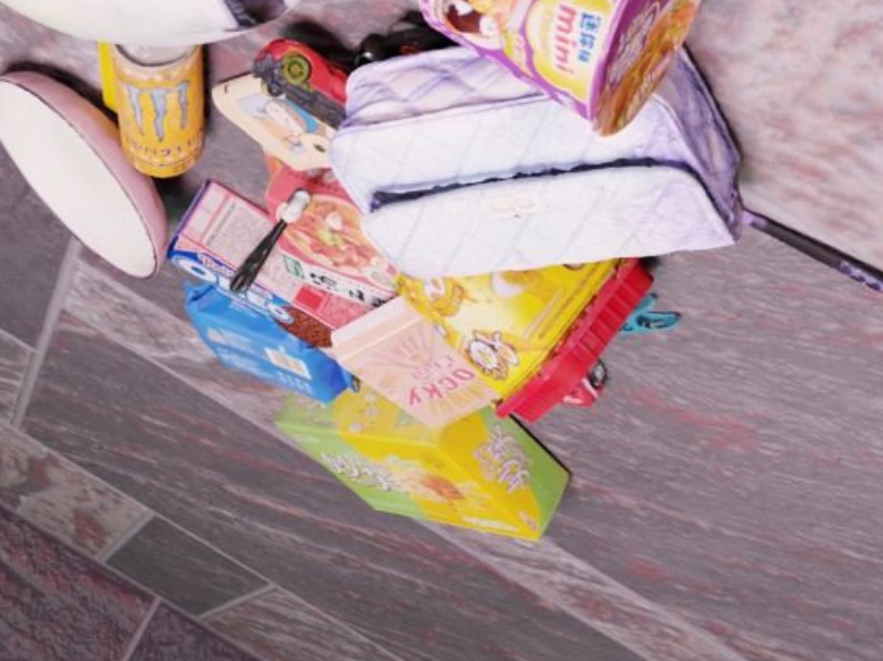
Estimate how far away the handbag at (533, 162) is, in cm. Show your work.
Opposite edges: (333, 173), (729, 133)
True size across the view ≈ 20.6 cm
Size in the image = √((729 - 333)² + (173 - 133)²) = 398 px
Focal length ≈ 1450 px
Distance = focal length · true size / size in the image = 1450 · 20.6 / 398 = 75.1 cm
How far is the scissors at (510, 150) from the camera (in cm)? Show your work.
Opposite edges: (335, 174), (730, 133)
True size across the view ≈ 23.0 cm
Size in the image = √((730 - 335)² + (174 - 133)²) = 397 px
Distance = focal length · true size / size in the image = 1450 · 23.0 / 397 = 84.0 cm
